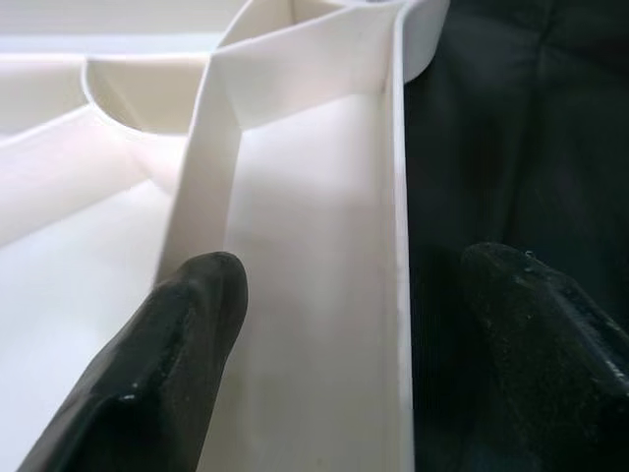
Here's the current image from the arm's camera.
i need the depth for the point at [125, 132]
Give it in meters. Around 0.133 m.
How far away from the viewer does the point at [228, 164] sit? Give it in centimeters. Around 14.7 cm.
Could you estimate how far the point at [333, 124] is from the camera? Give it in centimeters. Around 15.9 cm.
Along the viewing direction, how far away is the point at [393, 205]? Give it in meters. Around 0.101 m.
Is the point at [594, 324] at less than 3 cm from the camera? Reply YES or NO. NO.
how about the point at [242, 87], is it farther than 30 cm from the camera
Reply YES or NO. NO.
